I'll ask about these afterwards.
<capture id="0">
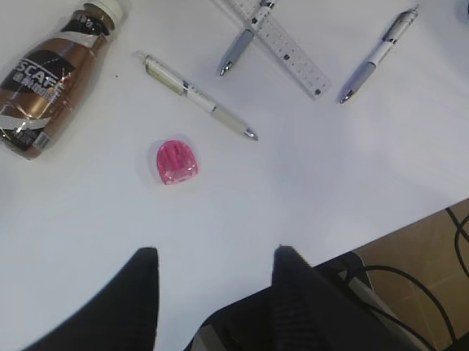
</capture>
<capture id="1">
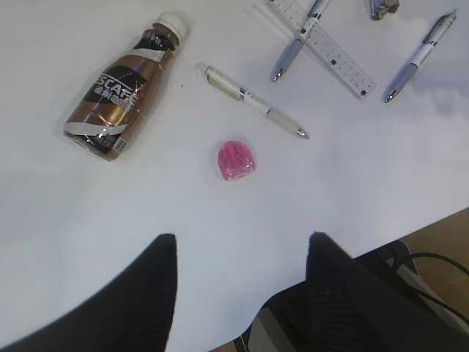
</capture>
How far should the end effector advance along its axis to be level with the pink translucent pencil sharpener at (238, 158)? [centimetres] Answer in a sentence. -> I'd say 26.3 cm.
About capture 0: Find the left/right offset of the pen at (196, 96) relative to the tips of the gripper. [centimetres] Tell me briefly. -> Best guess: 1.7 cm to the left.
